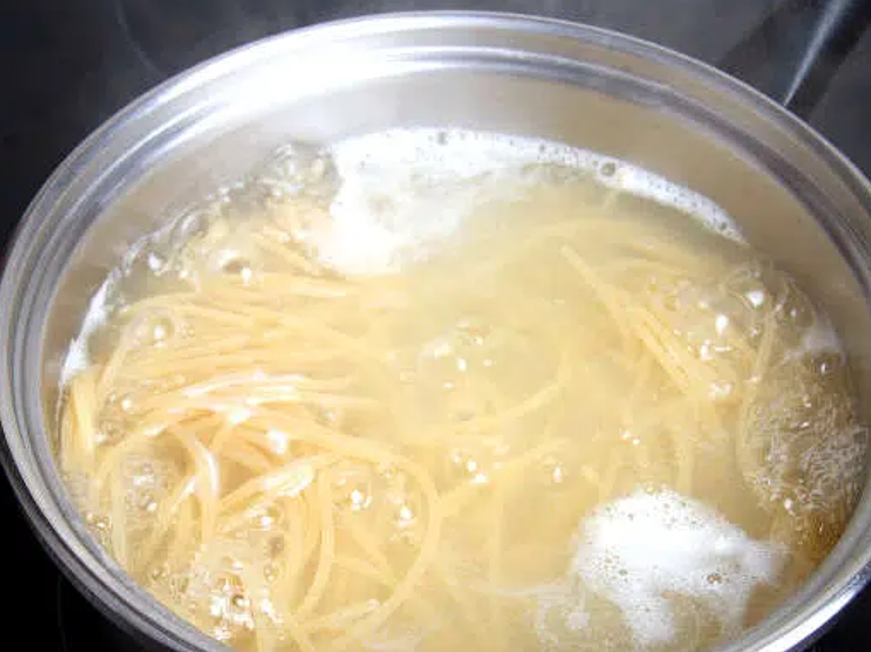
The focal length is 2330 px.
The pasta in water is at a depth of 22 inches.
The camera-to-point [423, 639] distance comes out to 20 inches.
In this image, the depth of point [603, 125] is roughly 23 inches.
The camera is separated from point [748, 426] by 22 inches.
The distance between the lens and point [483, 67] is 23 inches.
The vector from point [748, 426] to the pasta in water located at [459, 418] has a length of 3 inches.
